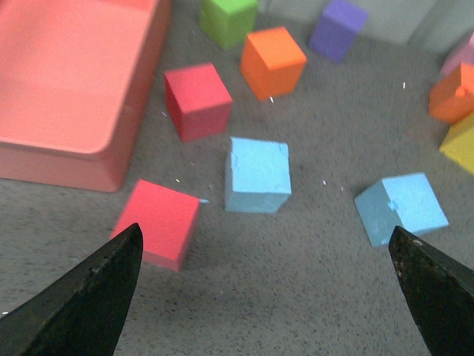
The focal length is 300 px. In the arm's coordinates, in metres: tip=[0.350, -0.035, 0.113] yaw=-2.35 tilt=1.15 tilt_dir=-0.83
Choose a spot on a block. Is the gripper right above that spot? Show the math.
Block: at (402, 200)
Spot straight below the gripper: (211, 336)
Gap right in the picture ≈ 0.188 m
Gap up in the picture ≈ 0.124 m
Picture right, in the arm's axes = (cos(yaw), sin(yaw)) = (cos(-2.35), sin(-2.35)) = (-0.703, -0.711)
Picture up, in the arm's axes = (-sin(yaw), cos(yaw)) = (0.711, -0.703)
Move = gap right × picture right + gap up × picture up = 0.188 × (-0.703, -0.711) + 0.124 × (0.711, -0.703) = (-0.044, -0.221) m
Goal = tip + move = (0.350, -0.035) + (-0.044, -0.221) = (0.306, -0.256) m
Length of the move = √((-0.044)² + (-0.221)²) = 0.225 m
Lined up (within 0.02 m)? 0.225 ≥ 0.02, so no
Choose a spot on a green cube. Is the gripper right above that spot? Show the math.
Green cube: at (226, 20)
Spot straight below the gripper: (211, 336)
Gap right in the picture ≈ -0.013 m (as if seen from straight overhead; perspective puts the point's pixel right of the landing spot)
Gap up in the picture ≈ 0.388 m
Picture right, in the arm's axes = (cos(yaw), sin(yaw)) = (cos(-2.35), sin(-2.35)) = (-0.703, -0.711)
Picture up, in the arm's axes = (-sin(yaw), cos(yaw)) = (0.711, -0.703)
Move = gap right × picture right + gap up × picture up = -0.013 × (-0.703, -0.711) + 0.388 × (0.711, -0.703) = (0.285, -0.264) m
Goal = tip + move = (0.350, -0.035) + (0.285, -0.264) = (0.635, -0.299) m
Length of the move = √(0.285² + (-0.264)²) = 0.388 m
Lined up (within 0.02 m)? 0.388 ≥ 0.02, so no
